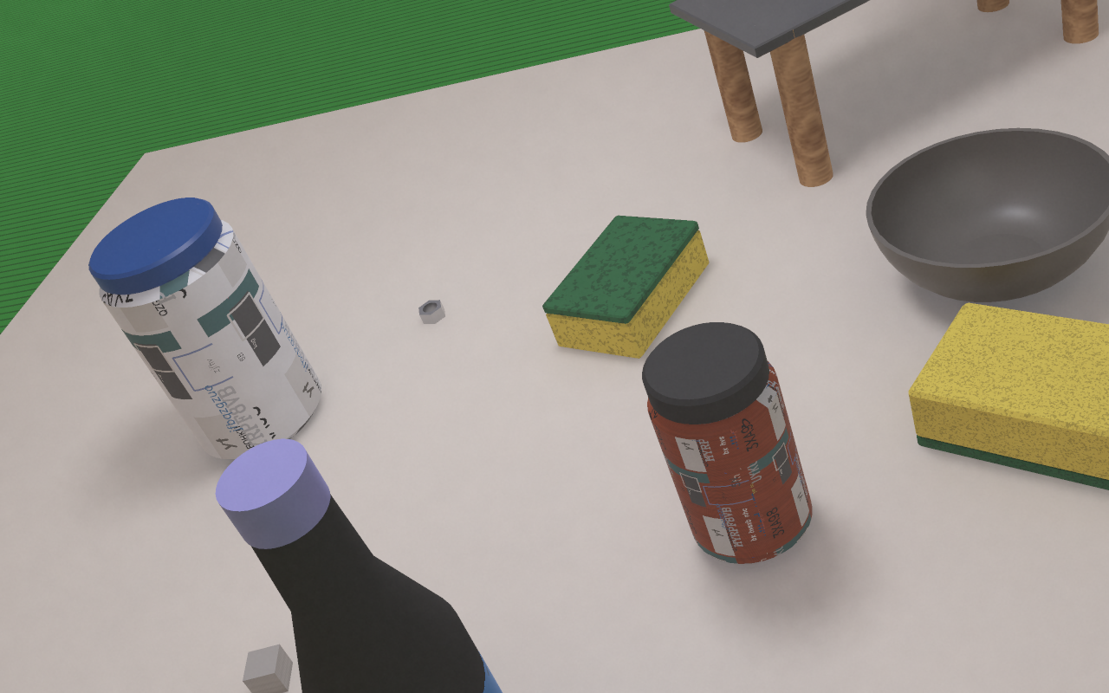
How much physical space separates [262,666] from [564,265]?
34.9 cm

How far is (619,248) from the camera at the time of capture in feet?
2.500

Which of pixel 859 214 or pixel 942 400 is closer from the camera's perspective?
pixel 942 400

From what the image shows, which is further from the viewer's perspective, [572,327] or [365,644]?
[572,327]

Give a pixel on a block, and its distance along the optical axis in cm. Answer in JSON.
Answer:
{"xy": [268, 670], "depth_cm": 60.2}

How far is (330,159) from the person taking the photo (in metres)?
1.088

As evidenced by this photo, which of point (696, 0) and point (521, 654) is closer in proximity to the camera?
point (521, 654)

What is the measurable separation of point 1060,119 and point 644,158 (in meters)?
0.292

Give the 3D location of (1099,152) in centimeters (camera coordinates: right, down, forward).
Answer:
(29.7, -10.6, 65.5)

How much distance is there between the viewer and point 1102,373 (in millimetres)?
550

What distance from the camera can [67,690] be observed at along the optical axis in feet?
2.166

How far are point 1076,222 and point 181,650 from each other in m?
0.550

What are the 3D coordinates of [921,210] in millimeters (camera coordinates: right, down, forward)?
(219, -81, 714)

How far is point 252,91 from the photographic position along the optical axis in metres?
3.582

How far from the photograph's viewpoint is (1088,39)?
83.8 centimetres

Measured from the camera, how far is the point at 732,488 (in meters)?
0.539

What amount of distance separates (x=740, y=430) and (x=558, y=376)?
0.232 m

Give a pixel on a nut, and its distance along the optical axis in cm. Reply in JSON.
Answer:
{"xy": [431, 312], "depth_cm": 82.2}

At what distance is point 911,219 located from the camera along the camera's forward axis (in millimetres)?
711
